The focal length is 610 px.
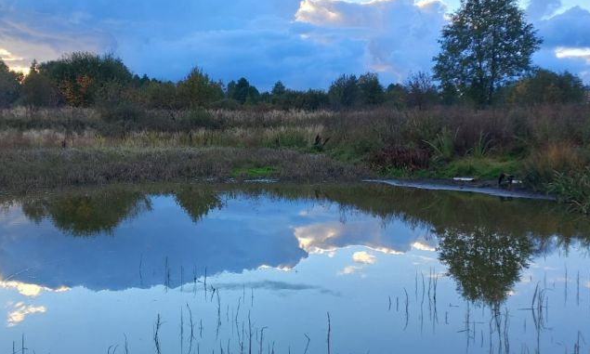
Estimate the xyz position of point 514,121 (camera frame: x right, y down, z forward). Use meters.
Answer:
(6.36, -1.65, 18.45)

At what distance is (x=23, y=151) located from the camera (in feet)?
58.7

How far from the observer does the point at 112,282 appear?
7.13m

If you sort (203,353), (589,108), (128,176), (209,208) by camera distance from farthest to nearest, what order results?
1. (589,108)
2. (128,176)
3. (209,208)
4. (203,353)

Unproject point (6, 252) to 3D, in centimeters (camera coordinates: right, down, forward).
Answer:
(-405, 107, 836)

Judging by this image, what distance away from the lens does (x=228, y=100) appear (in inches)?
2000

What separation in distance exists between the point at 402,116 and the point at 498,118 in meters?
3.65

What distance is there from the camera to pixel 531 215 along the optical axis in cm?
1195

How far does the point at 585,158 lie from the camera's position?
45.6ft

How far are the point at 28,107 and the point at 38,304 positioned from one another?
113 ft

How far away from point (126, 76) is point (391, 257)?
176 ft

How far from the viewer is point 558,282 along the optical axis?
7.47 m

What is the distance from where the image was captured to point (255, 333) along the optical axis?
5679 mm

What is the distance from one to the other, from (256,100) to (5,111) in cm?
3627

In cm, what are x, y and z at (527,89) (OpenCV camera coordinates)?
(1320, -503, 3613)

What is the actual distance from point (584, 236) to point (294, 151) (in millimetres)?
13331

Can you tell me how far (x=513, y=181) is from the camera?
15609 mm

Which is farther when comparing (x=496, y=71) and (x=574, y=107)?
(x=496, y=71)

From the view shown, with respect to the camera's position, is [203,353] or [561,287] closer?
[203,353]

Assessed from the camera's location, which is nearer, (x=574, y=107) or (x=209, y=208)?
(x=209, y=208)

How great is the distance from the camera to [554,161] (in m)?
14.2

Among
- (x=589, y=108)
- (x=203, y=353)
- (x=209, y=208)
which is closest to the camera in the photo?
(x=203, y=353)

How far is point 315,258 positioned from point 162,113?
23903 mm
